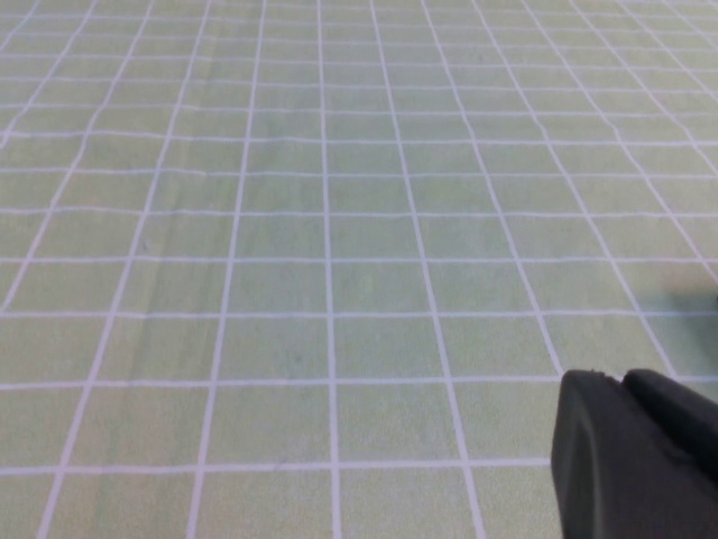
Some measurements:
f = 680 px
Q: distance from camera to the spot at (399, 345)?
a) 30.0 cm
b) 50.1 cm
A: a
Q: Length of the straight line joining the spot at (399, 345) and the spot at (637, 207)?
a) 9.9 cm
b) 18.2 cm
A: b
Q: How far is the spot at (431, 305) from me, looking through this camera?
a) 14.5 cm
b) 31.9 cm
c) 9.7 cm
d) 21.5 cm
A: b
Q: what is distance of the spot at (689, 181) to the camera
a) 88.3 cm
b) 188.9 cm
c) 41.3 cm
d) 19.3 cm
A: c
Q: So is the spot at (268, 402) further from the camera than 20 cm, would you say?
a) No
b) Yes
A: b
